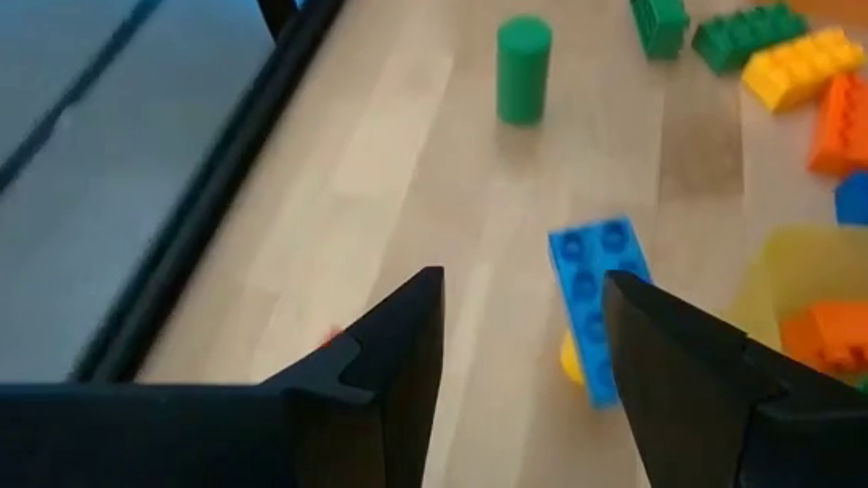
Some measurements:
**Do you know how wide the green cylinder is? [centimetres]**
3 cm

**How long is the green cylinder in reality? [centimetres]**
7 cm

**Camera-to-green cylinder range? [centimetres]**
29 cm

